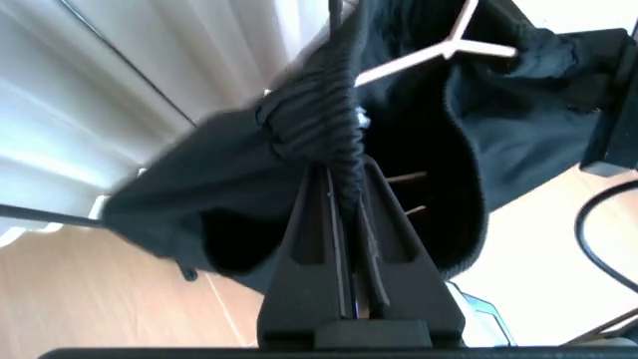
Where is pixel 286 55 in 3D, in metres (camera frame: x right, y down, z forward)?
(-0.119, -0.472, 1.222)

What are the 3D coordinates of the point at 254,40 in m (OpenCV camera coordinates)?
(-0.214, -0.474, 1.094)

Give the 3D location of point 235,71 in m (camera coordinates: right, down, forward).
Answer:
(-0.291, -0.387, 1.147)

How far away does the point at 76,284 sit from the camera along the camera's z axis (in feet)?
4.294

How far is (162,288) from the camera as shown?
1285mm

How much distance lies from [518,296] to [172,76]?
1444 millimetres

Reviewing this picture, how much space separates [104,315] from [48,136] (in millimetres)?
752

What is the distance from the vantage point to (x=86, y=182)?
1.190 m

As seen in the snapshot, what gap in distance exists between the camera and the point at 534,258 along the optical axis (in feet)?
4.121

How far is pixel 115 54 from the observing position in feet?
2.693

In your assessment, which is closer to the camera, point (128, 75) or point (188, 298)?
point (128, 75)

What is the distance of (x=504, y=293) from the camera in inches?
48.27

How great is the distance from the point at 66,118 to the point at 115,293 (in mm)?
748

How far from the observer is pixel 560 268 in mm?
1241

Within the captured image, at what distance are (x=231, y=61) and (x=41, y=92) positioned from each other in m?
0.527

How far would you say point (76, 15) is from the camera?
2.269 feet

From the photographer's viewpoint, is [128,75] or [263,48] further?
[263,48]

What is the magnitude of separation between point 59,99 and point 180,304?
2.719 feet

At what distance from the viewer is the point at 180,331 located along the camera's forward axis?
123.3 cm

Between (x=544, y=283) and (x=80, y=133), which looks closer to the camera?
(x=80, y=133)

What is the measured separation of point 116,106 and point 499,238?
143.8cm
